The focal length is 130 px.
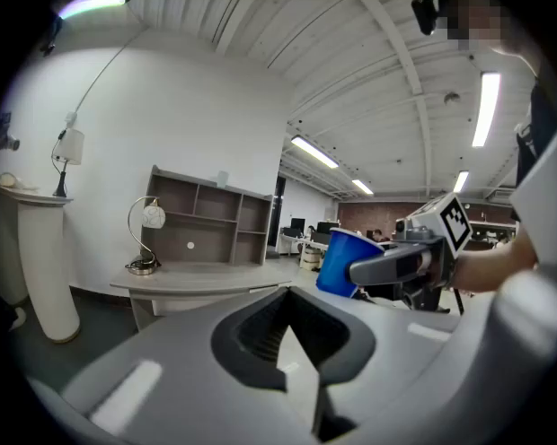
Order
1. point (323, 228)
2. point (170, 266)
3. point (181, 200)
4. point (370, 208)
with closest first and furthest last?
point (170, 266)
point (181, 200)
point (323, 228)
point (370, 208)

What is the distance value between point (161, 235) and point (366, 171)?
431.4 cm

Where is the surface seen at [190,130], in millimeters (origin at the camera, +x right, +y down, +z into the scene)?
(-669, -700, 821)

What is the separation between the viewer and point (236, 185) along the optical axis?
41.96 inches

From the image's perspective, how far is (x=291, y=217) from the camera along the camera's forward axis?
14.277 feet

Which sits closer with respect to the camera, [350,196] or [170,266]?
[170,266]

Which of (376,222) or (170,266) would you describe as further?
(376,222)

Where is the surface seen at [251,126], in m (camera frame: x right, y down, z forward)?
(-0.248, -0.887, 1.087)

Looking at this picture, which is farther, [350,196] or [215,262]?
[350,196]

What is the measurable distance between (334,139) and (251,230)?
2455 mm

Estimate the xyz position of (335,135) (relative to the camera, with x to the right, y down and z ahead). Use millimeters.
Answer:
(1057, -1656, 2175)

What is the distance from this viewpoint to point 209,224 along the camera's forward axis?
3.171 ft

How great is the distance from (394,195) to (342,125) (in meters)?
3.82

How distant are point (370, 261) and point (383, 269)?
15 mm

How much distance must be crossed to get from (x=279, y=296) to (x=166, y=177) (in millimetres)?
967

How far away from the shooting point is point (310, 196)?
4750 millimetres

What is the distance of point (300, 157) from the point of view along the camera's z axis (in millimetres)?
3200

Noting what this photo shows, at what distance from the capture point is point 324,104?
4.904ft

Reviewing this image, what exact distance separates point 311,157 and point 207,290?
11.112 ft

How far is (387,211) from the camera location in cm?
412.5

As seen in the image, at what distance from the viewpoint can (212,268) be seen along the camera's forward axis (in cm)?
84.8

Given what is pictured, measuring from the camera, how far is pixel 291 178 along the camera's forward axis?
4.28 metres

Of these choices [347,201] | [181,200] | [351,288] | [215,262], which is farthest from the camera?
[347,201]
